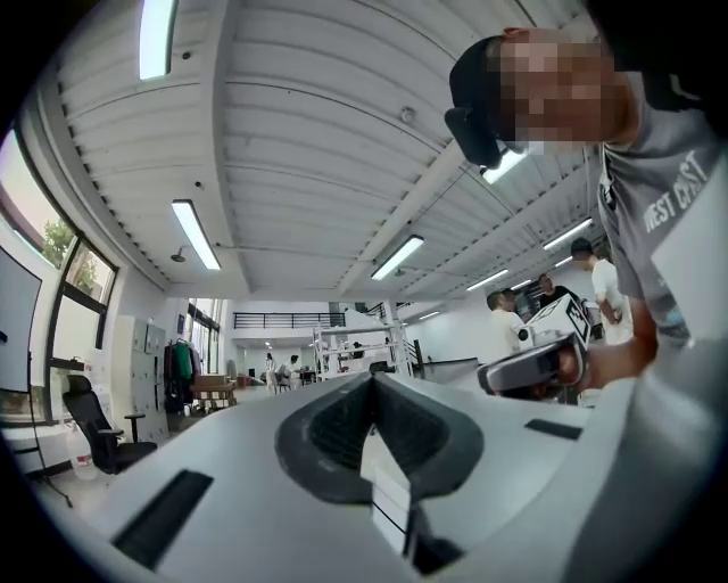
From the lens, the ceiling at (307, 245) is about 240.5 centimeters away.
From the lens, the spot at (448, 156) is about 129.3 centimeters away.
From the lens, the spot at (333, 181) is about 153.2 centimeters away.
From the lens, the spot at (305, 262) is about 281.4 centimeters away.
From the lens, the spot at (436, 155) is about 135.8 centimeters away.
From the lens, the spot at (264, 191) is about 145.7 centimeters away.
